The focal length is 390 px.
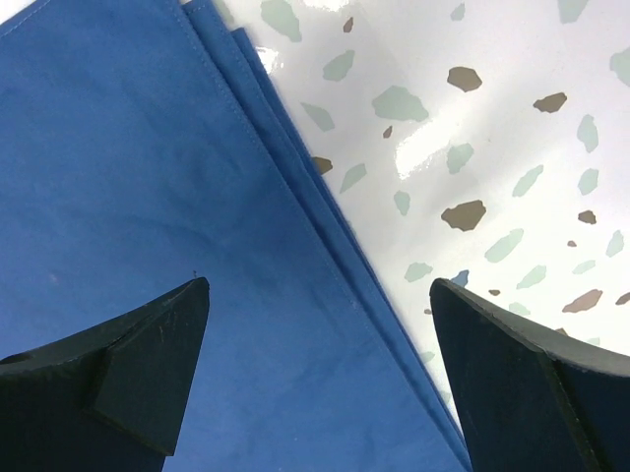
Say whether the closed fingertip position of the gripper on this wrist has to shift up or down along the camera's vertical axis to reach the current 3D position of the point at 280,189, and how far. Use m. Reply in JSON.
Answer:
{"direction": "up", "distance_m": 0.040}

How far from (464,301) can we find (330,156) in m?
0.079

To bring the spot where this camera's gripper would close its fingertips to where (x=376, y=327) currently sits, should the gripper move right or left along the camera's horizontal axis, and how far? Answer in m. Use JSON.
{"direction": "right", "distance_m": 0.029}

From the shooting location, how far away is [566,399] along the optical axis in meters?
0.067

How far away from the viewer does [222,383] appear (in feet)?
0.700

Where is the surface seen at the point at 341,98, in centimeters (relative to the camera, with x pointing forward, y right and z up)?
(14.9, 0.7, 5.5)

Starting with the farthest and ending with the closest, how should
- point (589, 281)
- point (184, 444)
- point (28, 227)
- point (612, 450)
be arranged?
point (184, 444) > point (589, 281) > point (28, 227) > point (612, 450)

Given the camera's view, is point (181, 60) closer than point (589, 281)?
Yes

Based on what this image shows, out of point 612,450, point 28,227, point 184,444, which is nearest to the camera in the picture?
point 612,450

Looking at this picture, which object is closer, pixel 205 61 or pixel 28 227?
pixel 205 61

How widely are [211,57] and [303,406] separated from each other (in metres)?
0.186

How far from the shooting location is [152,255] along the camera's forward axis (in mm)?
176

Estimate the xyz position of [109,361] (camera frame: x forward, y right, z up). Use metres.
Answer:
(0.080, -0.045, -0.025)

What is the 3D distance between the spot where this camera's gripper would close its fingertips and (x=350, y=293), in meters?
0.044

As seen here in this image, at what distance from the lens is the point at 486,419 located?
0.329 feet

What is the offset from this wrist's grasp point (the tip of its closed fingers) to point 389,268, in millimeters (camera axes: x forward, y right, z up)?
(36, 33, 5)

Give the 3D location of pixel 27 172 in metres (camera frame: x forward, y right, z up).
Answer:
(0.157, -0.121, 0.029)

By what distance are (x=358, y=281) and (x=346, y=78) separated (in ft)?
0.301

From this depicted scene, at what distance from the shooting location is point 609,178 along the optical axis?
17.0cm

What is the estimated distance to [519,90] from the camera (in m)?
0.151

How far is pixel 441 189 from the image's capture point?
0.168 meters

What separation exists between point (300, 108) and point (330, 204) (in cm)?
4.2

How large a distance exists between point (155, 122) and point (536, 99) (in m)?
0.152

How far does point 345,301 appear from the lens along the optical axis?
0.192 metres

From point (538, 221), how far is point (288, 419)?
0.173 metres

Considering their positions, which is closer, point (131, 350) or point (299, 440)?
point (131, 350)

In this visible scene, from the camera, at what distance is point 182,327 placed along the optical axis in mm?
122
